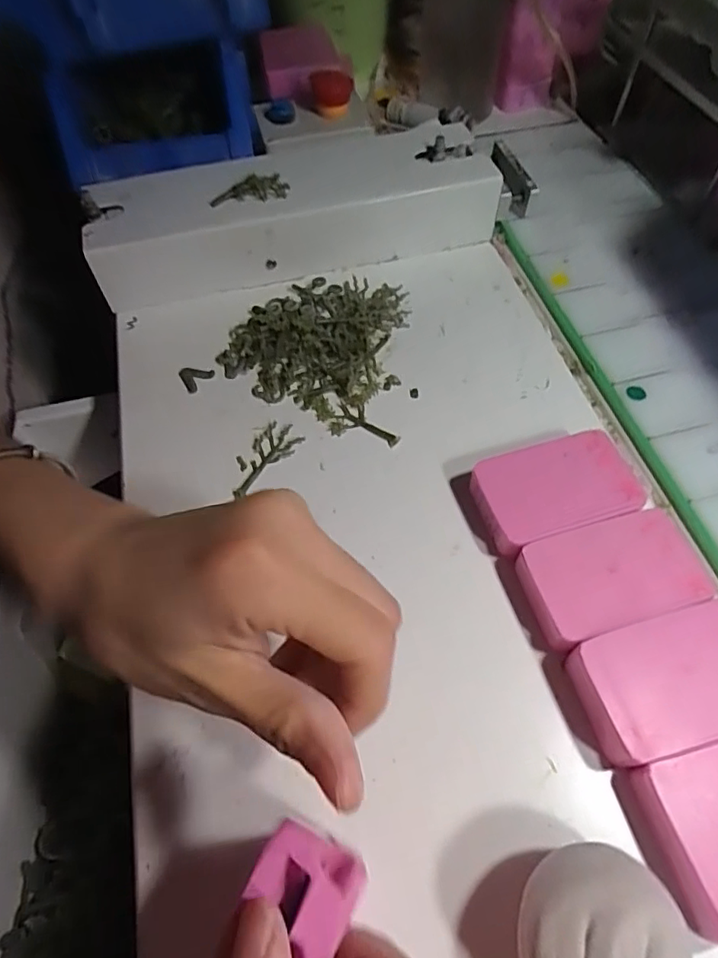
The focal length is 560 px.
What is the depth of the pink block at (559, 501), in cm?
26.7
